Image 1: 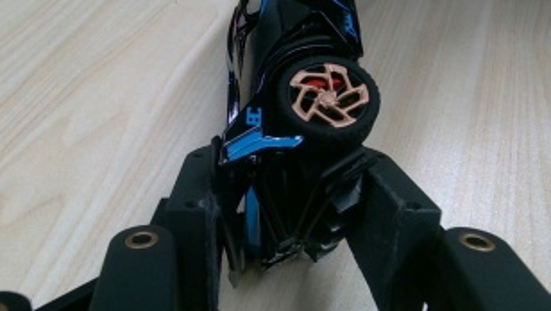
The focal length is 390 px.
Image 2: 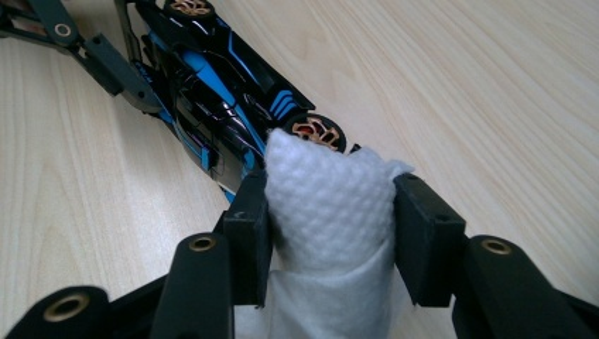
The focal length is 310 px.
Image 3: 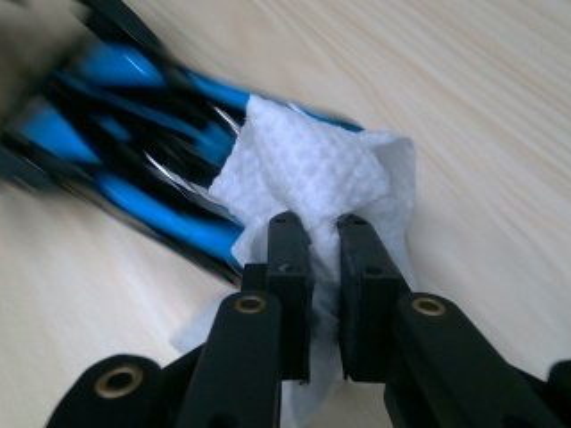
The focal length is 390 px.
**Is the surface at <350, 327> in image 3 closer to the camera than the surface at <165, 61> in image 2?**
yes

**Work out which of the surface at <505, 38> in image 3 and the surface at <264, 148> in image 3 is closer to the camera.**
the surface at <264, 148> in image 3

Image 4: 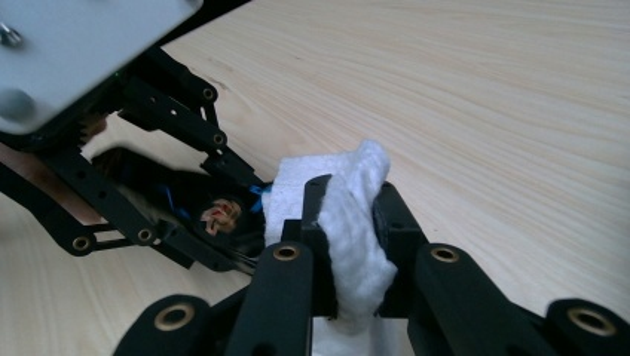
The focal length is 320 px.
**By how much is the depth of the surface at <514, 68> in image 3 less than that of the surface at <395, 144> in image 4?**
6.8 centimeters

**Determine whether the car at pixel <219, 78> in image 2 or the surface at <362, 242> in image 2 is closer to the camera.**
the surface at <362, 242> in image 2

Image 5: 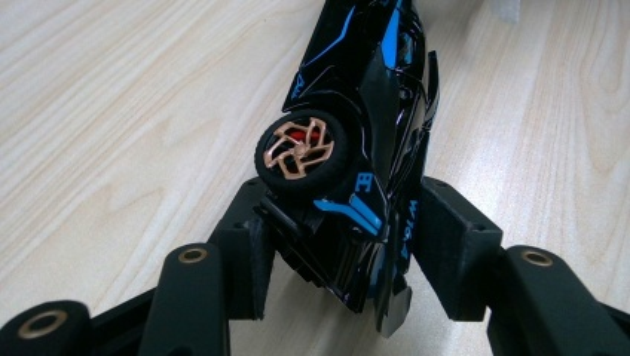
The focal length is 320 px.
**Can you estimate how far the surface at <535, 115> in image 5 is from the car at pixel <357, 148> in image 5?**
13.1 centimeters

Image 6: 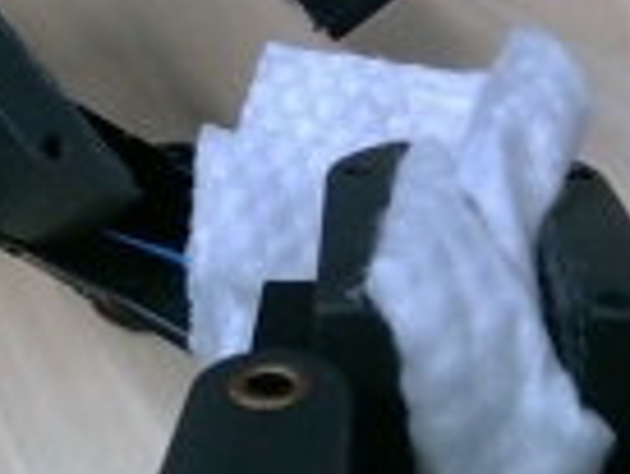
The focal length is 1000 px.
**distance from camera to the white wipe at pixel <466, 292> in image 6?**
7.8 centimeters

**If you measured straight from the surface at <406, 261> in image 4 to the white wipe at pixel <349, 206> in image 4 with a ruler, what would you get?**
1.9 centimeters

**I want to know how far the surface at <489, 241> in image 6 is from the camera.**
8.4 centimeters

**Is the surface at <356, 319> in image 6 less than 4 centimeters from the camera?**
no

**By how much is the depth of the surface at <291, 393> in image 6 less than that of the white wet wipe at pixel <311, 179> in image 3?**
2.4 centimeters

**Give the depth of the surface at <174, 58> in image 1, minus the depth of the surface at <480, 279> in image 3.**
4.6 centimeters

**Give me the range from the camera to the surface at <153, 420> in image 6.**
19.6 centimeters

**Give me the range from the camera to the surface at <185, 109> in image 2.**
12.9 centimeters

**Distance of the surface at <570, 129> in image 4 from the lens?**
21.0 centimeters

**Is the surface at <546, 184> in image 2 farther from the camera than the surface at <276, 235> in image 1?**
yes

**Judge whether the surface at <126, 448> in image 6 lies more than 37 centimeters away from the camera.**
no

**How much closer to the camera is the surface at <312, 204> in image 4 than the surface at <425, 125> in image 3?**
7.4 centimeters

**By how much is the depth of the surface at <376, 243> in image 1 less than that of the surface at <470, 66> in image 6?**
14.5 centimeters

